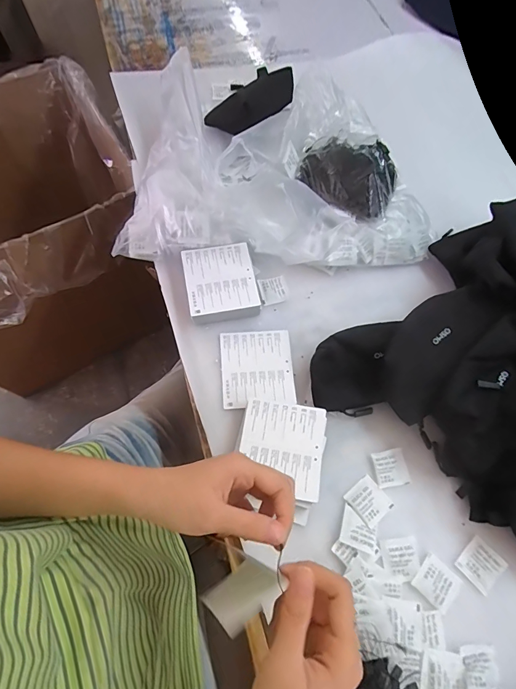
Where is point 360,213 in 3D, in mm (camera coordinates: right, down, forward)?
(148, -189, 523)

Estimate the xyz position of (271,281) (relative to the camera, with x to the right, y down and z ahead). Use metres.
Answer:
(0.019, -0.088, 0.508)

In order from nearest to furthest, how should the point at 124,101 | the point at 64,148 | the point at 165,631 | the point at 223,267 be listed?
the point at 165,631 → the point at 223,267 → the point at 124,101 → the point at 64,148

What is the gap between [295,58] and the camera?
75.6cm

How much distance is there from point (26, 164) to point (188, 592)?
1.200 meters

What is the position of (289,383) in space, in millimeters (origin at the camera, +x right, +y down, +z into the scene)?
(40, 48, 453)

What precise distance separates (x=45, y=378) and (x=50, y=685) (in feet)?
3.464

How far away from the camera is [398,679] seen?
13.31 inches

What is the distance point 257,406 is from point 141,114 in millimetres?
547

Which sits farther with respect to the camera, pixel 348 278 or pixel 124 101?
pixel 124 101

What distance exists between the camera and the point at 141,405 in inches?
21.60

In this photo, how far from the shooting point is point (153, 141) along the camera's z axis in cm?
58.0

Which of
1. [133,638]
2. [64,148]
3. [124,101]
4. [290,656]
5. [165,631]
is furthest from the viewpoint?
[64,148]

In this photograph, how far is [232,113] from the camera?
573mm

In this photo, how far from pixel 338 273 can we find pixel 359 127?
9.82 inches

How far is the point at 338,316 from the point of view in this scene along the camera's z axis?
0.503 m

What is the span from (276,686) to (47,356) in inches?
40.60

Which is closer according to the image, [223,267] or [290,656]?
[290,656]

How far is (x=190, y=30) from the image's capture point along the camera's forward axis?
75.9 centimetres

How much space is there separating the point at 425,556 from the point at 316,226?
16.42 inches

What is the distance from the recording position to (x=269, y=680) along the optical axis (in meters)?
0.221

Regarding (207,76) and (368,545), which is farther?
(207,76)

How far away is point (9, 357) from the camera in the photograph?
0.966 metres
